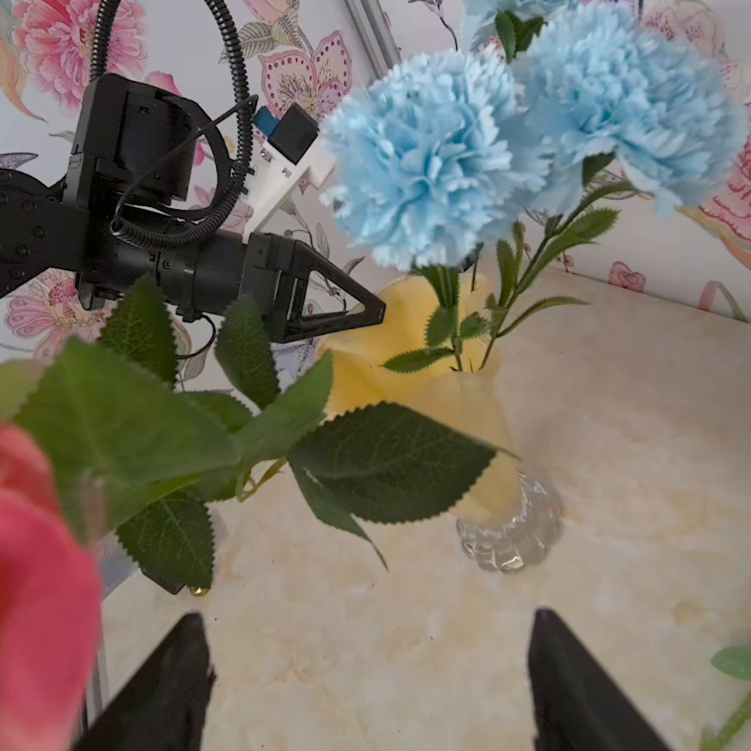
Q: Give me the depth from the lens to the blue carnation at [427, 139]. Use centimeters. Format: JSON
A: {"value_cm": 18.3}
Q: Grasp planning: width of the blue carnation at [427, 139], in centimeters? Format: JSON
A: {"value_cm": 7.3}
